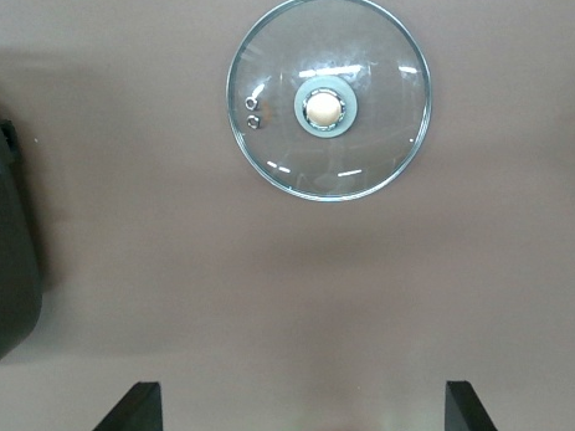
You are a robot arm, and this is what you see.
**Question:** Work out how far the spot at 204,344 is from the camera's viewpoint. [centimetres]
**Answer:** 69 cm

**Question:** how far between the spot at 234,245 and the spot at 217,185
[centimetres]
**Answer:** 8 cm

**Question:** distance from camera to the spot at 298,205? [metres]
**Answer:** 0.60 m

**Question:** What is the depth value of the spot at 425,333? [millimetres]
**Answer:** 636 mm

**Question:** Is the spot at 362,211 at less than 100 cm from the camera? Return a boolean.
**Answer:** True

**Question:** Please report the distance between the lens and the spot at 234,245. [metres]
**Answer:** 0.63 m

